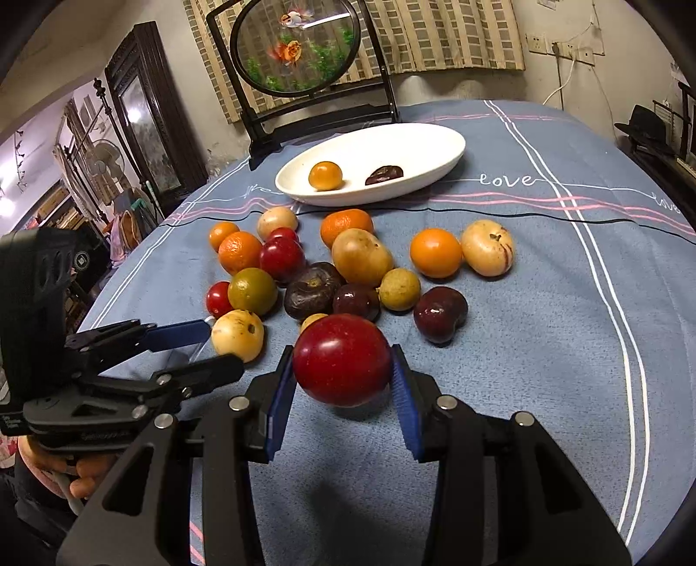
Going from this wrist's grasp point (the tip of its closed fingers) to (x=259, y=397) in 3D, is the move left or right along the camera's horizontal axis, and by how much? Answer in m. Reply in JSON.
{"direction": "left", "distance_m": 0.029}

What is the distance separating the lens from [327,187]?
0.306 metres

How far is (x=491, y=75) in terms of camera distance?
0.716 meters

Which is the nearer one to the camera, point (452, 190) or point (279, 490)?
point (279, 490)

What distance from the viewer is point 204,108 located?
1195 mm

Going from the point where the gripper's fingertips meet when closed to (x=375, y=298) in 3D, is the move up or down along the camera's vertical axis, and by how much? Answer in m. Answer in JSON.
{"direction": "up", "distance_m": 0.028}

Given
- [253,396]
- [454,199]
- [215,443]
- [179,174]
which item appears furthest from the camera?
[179,174]

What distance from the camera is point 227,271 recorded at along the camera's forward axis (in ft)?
0.806

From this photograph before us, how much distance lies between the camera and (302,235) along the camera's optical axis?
27.5 cm

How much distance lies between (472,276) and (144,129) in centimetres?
198.9

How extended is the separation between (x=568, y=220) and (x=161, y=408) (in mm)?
310

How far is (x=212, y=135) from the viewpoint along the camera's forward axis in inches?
52.43

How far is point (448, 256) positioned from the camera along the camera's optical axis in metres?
0.165

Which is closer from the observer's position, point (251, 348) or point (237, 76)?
point (251, 348)

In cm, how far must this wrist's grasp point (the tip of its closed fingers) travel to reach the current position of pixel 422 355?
4.5

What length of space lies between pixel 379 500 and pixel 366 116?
2.019 ft

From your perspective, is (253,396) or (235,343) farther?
(235,343)

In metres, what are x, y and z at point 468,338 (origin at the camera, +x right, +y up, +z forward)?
(0.071, -0.032, 0.141)

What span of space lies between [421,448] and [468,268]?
146 mm

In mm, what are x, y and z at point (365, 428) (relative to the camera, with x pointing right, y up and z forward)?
(10, -72, 121)

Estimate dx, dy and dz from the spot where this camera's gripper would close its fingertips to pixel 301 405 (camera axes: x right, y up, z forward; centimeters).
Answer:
(-2.6, -3.2, 1.0)

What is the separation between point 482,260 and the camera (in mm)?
158

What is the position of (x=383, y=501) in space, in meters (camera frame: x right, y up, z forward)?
(0.017, -0.098, 0.090)

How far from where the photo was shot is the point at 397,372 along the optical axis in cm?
9.8

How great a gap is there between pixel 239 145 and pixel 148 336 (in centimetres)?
154.6

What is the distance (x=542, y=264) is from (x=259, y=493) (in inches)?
9.12

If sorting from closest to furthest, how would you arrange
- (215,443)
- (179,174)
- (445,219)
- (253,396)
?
(215,443), (253,396), (445,219), (179,174)
